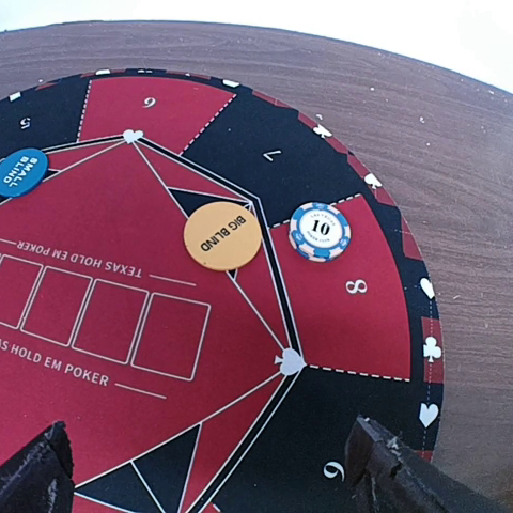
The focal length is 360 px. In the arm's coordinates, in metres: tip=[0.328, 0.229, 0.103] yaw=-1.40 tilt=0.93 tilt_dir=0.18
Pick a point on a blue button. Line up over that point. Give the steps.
Blue button: at (21, 171)
Going straight down, the gripper lands at: (214, 444)
Offset right in the picture ≈ -0.148 m
Offset up in the picture ≈ 0.186 m
Picture right, in the arm's axes = (cos(yaw), sin(yaw)) = (cos(-1.40), sin(-1.40)) = (0.170, -0.985)
Picture up, in the arm's axes = (-sin(yaw), cos(yaw)) = (0.985, 0.170)
Move = offset right × picture right + offset up × picture up = -0.148 × (0.170, -0.985) + 0.186 × (0.985, 0.170) = (0.158, 0.177) m
New position = tip + move = (0.328, 0.229) + (0.158, 0.177) = (0.486, 0.406) m
Length of the move = √(0.158² + 0.177²) = 0.237 m
Lined up before moving (within 0.02 m)? 0.237 ≥ 0.02, so no
